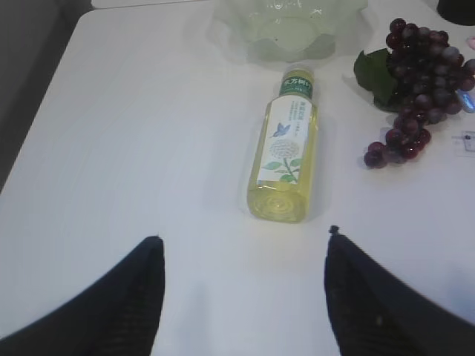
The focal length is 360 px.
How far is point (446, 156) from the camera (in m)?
0.42
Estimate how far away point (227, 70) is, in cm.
54.1
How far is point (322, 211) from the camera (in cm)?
38.8
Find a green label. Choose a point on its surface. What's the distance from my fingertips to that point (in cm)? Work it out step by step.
Where the fingertips would meet: at (245, 262), depth: about 12.0 cm
Green label: at (294, 84), depth: about 43.6 cm
Forward = object depth - fingertip depth = 43.6 - 12.0 = 31.6 cm
Right of the fingertips: about 6.5 cm
Down from the fingertips: about -12.9 cm
Total distance = sqrt(forward^2 + right^2 + down^2) = sqrt(31.6^2 + 6.5^2 + (-12.9)^2) = 34.7 cm
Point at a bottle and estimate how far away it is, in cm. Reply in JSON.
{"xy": [279, 188], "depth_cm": 33.8}
